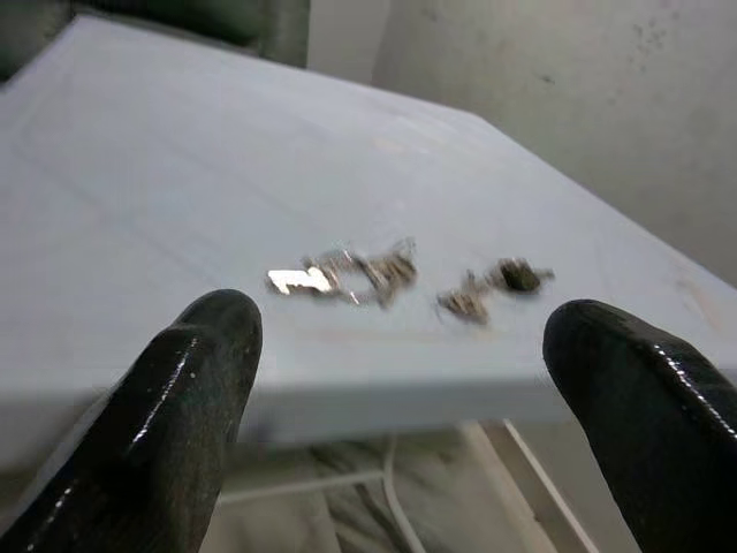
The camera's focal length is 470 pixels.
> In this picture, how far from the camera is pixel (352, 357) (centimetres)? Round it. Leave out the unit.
24
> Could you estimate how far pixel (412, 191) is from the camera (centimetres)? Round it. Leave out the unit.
49
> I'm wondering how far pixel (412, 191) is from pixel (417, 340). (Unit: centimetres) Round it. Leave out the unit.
25
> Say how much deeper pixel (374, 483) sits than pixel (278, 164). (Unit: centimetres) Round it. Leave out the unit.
56
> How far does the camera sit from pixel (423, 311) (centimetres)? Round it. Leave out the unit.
30
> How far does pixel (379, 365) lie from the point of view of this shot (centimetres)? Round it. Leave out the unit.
24
